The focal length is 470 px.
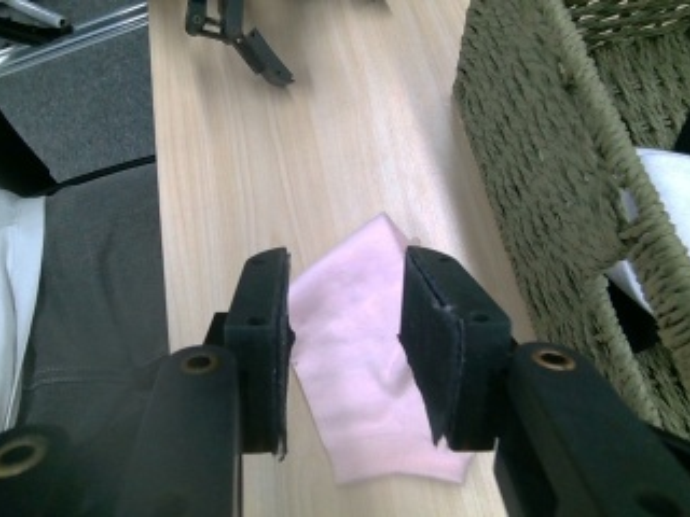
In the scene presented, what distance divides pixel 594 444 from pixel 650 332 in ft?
0.679

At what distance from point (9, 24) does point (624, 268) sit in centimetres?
156.0

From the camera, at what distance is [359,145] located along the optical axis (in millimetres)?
291

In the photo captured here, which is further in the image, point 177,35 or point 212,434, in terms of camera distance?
point 177,35

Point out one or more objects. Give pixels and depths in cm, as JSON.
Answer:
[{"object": "basket wall", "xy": [548, 138], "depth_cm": 18.4}, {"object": "pink cloth", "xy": [363, 356], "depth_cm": 24.8}]

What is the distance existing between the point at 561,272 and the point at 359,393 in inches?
4.40

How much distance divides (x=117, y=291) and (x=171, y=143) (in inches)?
5.24

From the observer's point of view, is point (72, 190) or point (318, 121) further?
point (72, 190)

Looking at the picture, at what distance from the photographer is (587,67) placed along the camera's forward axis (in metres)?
0.155

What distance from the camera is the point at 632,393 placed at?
0.550 ft

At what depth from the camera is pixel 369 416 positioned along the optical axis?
0.780 ft

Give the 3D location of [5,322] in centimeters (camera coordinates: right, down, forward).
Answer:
(-24.6, 4.6, 31.7)

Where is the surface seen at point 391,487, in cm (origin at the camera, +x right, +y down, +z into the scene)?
(2.2, 11.1, 22.8)

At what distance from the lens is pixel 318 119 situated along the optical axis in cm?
30.1

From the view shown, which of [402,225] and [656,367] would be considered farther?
[402,225]

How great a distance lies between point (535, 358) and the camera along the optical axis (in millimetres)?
73

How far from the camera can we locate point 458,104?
0.289 metres

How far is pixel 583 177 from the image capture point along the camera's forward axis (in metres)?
0.165
